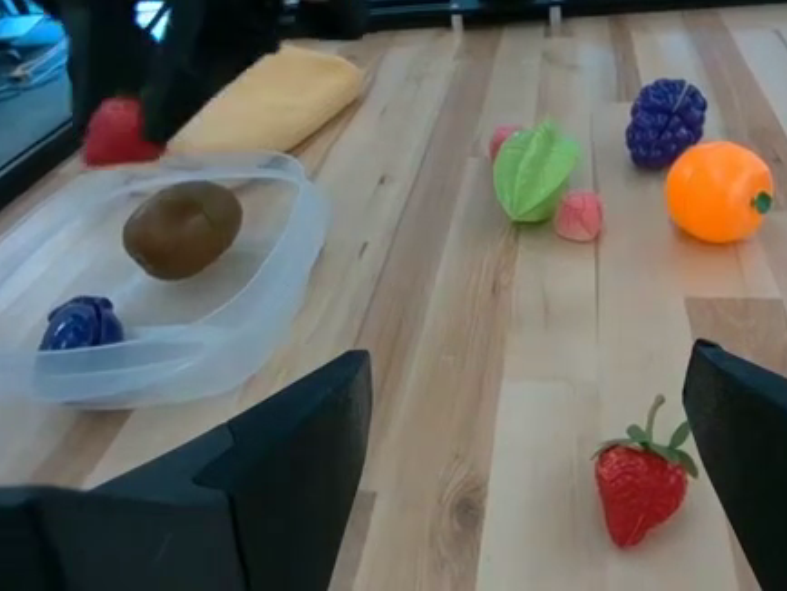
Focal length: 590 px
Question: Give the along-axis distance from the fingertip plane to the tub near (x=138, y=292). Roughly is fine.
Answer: 0.22 m.

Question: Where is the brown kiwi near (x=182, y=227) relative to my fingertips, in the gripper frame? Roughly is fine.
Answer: The gripper should go 0.17 m left, 0.03 m down and 0.21 m forward.

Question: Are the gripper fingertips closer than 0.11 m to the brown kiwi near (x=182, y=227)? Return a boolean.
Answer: False

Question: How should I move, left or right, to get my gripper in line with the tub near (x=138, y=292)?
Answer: From what I can see, left.

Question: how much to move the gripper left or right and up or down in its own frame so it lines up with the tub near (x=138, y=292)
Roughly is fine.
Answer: To line the gripper up with the tub near (x=138, y=292) in its own frame, it should move 0.21 m left and 0.07 m down.

